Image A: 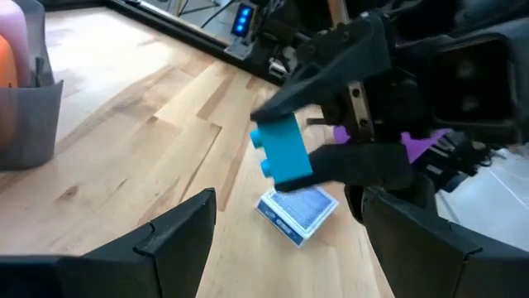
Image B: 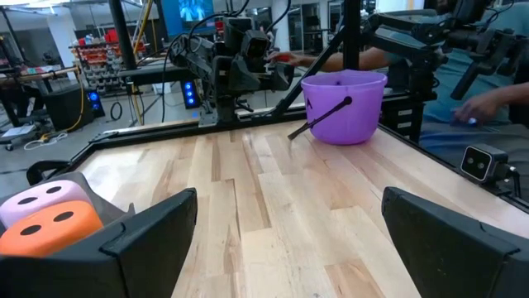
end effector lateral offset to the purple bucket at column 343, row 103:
13.6 centimeters to the right.
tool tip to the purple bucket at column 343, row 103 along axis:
42.1 centimeters.
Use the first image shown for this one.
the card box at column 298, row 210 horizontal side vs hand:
Right.
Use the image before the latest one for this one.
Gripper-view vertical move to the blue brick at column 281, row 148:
Up.
